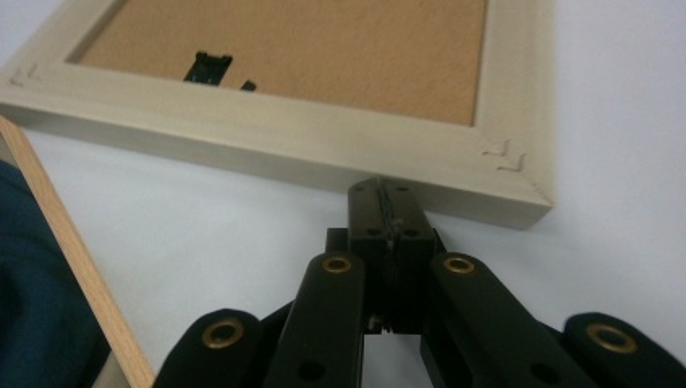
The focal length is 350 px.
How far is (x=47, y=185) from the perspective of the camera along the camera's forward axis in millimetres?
136

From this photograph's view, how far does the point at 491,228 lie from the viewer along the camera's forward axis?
0.118 meters

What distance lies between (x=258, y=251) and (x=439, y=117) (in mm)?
86

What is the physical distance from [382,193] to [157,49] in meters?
0.140

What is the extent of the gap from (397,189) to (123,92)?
0.113 m

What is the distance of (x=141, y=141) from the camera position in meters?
0.133

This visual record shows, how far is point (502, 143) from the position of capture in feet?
0.407

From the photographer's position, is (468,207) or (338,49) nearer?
(468,207)

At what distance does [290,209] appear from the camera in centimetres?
12.5

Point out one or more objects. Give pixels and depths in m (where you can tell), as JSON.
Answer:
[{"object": "black hanger clip", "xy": [204, 67]}, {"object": "backing", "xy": [324, 39], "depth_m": 0.163}]

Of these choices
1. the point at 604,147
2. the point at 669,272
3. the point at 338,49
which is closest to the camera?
the point at 669,272

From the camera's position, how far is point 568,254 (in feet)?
0.356

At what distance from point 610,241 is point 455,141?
5.7cm

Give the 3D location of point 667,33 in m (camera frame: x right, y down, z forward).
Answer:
(0.135, -0.067, 0.146)

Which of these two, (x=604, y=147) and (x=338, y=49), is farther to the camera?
(x=338, y=49)

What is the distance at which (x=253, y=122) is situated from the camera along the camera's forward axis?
0.125m

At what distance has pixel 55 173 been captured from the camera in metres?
0.138

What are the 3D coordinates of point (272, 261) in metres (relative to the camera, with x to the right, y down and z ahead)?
(-0.023, 0.022, 0.116)
